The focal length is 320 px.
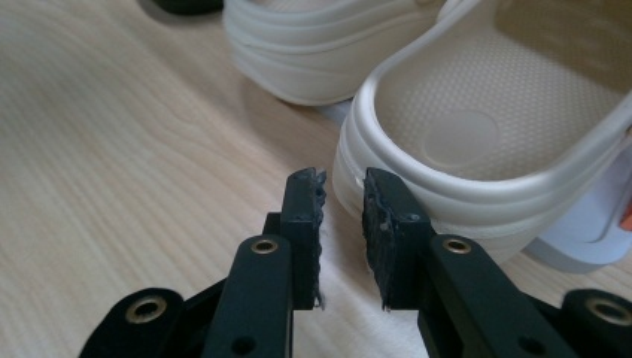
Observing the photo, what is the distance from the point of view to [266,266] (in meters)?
0.066

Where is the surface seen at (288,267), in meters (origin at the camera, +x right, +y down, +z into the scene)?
(-0.005, 0.018, 0.065)

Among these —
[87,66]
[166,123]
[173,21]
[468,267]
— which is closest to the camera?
[468,267]

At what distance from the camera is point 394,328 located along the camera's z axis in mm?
132

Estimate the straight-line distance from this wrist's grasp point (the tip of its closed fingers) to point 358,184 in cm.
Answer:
1.6

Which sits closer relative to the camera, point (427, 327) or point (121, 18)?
point (427, 327)

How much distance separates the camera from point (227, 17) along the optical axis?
6.35 inches

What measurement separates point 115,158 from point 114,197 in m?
0.026

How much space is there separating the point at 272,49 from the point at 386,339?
137mm

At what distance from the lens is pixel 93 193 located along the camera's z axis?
0.548 ft

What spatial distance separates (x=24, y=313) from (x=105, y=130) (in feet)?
0.334

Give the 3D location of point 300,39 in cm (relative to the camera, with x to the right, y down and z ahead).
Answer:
(-0.6, -6.4, 14.8)

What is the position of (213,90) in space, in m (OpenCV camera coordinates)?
(-0.065, -0.058, 0.209)

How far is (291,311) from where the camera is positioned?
0.198ft

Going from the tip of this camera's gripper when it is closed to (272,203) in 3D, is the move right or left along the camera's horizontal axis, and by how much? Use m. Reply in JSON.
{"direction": "left", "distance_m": 0.030}

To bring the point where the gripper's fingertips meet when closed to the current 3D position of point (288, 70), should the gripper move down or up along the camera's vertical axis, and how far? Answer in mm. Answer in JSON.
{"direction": "up", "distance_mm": 62}

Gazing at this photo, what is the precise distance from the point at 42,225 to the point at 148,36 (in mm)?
155

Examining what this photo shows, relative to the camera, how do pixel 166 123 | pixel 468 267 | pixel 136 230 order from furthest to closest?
pixel 166 123
pixel 136 230
pixel 468 267

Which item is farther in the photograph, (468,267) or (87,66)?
(87,66)

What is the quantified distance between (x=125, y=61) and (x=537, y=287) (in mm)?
277

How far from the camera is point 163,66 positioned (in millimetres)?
222

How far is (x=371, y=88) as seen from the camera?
0.392ft

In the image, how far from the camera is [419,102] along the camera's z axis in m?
0.154

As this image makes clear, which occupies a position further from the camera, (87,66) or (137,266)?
(87,66)

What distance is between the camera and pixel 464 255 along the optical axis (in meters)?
0.068

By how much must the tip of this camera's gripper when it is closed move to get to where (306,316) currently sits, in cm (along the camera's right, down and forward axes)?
(-1.2, 4.9, 2.2)

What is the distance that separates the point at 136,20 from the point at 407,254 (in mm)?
280
